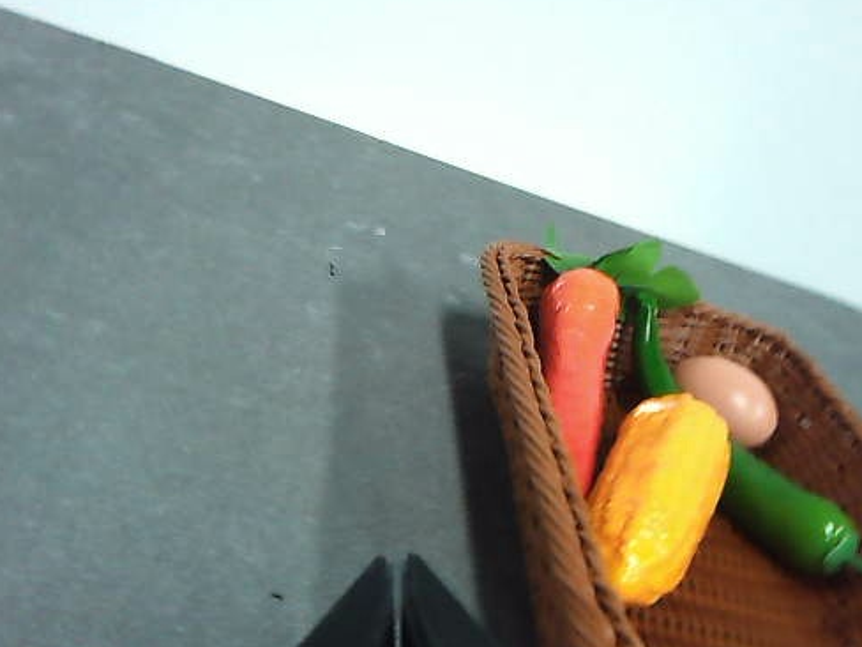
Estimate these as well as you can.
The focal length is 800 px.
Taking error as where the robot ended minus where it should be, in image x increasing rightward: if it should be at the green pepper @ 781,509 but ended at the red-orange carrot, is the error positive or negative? negative
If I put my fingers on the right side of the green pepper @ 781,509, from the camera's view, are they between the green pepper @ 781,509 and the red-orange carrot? no
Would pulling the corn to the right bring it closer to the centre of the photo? no
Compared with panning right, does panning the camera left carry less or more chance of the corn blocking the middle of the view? less
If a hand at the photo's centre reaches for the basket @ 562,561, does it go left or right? right
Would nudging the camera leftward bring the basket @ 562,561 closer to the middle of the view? no
